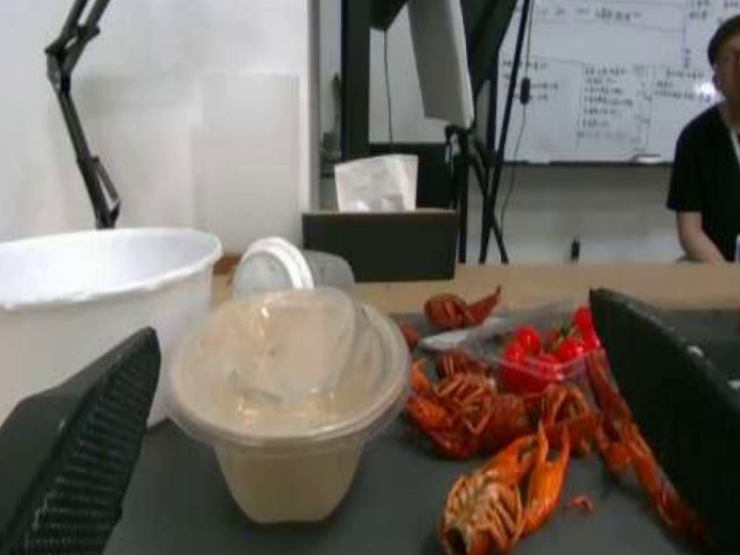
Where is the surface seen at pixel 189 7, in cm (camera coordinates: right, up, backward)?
(-28.1, 31.5, -78.5)

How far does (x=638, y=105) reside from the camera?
8.796ft

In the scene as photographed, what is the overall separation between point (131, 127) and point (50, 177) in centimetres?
14.7

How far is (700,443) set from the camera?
95 millimetres

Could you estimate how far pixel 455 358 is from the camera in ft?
1.437

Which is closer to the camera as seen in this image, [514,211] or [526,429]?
[526,429]

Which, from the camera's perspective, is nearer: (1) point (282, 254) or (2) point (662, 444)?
(2) point (662, 444)

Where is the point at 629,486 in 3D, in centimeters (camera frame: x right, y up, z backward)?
(15.8, -9.6, -33.1)

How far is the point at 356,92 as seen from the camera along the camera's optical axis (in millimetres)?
945

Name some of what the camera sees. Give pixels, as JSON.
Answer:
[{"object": "container", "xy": [285, 393]}]

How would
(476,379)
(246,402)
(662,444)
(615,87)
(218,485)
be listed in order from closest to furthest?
(662,444) → (246,402) → (218,485) → (476,379) → (615,87)

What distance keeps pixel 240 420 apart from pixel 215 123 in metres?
0.592

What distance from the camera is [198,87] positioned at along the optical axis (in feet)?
2.628

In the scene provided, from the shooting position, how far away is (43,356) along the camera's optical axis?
318 millimetres

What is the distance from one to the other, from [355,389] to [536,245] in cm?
289.7

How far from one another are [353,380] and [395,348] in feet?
0.145

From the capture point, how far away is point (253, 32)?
2.598 ft

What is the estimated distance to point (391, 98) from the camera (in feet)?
9.508
